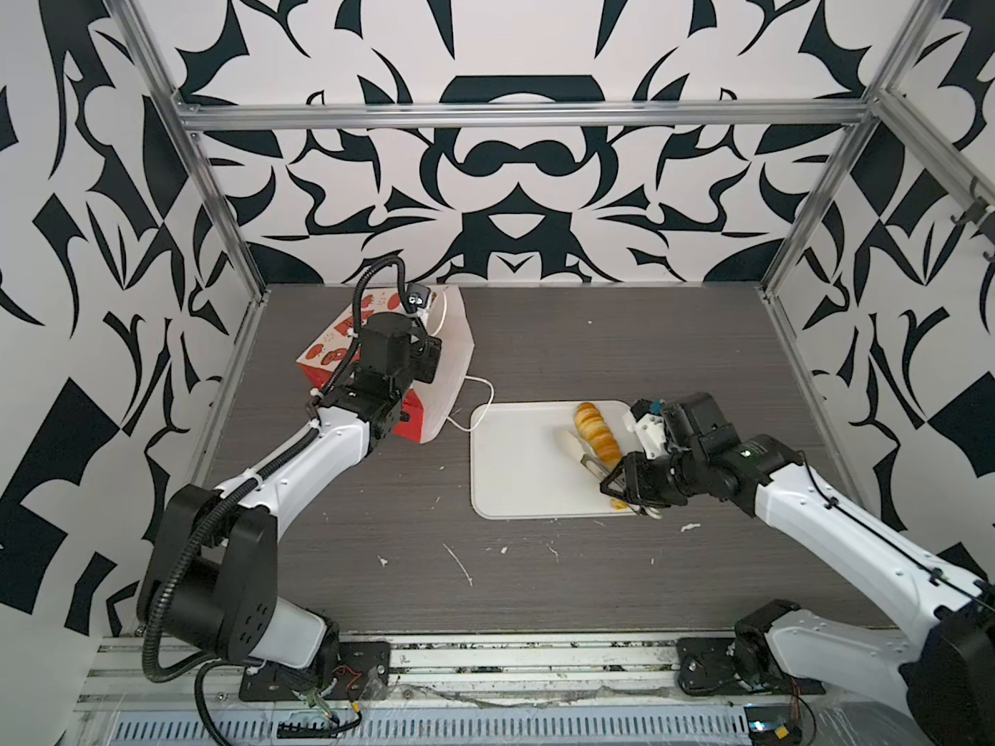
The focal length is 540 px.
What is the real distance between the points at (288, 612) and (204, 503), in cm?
18.4
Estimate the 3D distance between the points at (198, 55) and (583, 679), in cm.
111.2
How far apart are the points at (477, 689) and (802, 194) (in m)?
1.065
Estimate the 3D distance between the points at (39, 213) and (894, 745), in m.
1.273
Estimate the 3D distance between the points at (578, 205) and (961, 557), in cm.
84.1
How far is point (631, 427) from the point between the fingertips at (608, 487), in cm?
10.3
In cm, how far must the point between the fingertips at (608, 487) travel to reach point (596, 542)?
12.0
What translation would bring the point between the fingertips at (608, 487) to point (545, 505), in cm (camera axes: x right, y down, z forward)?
-8.7, 5.2, 8.3
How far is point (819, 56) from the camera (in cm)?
90.3
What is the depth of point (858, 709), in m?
0.718
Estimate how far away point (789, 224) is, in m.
1.152
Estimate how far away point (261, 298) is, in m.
1.243
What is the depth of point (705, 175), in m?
1.072
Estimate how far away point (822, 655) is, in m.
0.569
